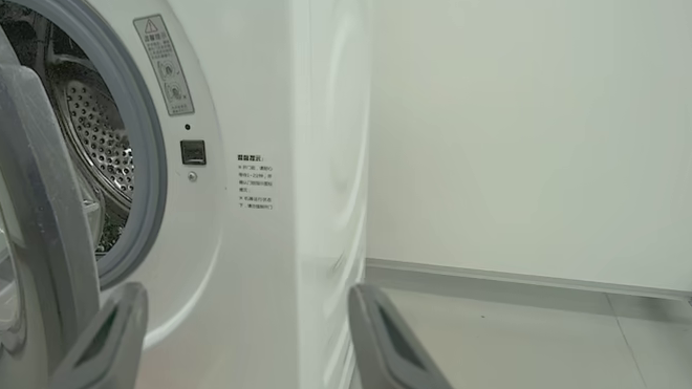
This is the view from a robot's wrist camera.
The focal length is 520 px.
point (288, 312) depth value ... 16.8 inches
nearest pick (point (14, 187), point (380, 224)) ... point (14, 187)
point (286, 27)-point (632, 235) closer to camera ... point (286, 27)
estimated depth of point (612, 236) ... 36.5 inches
